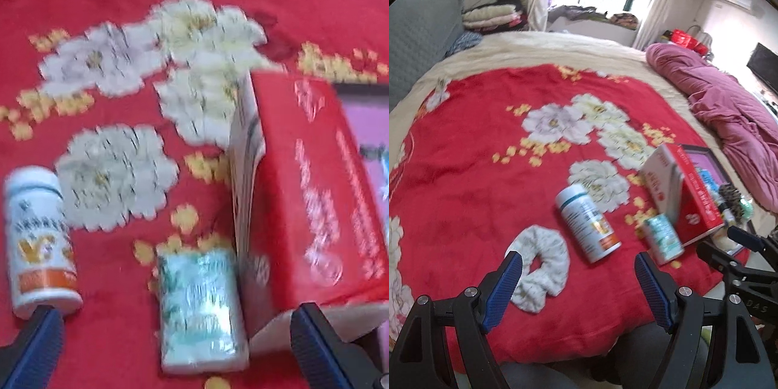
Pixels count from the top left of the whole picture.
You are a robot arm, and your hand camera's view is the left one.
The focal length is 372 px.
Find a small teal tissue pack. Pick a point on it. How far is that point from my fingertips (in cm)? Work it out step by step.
Where the fingertips would meet: at (182, 312), depth ≈ 12.9 cm
Small teal tissue pack: at (202, 311), depth ≈ 21.5 cm
Ahead = object depth − fingertip depth = 21.5 − 12.9 = 8.6 cm
Right of the fingertips ≈ 1.3 cm
Down from the fingertips ≈ 2.4 cm
Distance = √(ahead² + right² + down²) = √(8.6² + 1.3² + 2.4²) = 9.0 cm
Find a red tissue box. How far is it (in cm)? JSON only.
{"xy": [311, 223], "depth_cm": 18.3}
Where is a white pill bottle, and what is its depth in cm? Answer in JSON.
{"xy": [39, 241], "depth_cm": 24.0}
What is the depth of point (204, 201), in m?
0.290
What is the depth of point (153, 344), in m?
0.229
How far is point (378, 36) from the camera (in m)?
0.421
